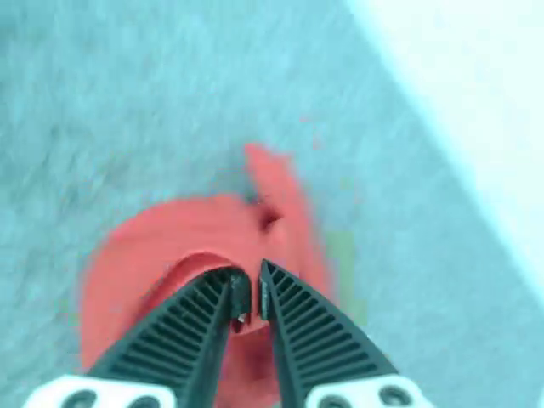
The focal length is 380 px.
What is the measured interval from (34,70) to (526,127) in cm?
45.0

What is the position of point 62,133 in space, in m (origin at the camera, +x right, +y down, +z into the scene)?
(-0.147, -0.048, 0.260)

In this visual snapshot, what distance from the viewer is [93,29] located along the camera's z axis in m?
0.272

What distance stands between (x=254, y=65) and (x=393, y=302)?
0.879ft

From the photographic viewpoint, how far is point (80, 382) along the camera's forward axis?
0.073 m

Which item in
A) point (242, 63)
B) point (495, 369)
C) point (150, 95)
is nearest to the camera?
point (150, 95)

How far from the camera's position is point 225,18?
12.64 inches

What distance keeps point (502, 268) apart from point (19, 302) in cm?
50.8

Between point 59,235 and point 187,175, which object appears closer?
point 59,235

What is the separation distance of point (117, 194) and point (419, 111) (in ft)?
1.066

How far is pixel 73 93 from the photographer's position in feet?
0.868

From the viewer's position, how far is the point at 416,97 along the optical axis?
1.383ft

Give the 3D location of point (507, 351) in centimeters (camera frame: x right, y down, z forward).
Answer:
(28.3, 18.3, 47.8)

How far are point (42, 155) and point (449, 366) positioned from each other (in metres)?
0.439

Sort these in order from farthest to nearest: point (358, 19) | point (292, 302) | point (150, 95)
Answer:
point (358, 19) > point (150, 95) > point (292, 302)

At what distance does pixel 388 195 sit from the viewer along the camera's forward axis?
40.3 cm

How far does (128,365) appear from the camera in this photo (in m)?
0.080

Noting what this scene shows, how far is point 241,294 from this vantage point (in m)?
0.120

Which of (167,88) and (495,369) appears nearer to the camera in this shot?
(167,88)

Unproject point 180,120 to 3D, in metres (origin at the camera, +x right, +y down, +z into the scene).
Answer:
(-0.078, -0.066, 0.300)

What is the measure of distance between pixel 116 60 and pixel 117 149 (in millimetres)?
64

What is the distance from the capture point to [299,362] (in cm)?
8.6

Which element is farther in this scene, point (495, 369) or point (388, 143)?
point (495, 369)
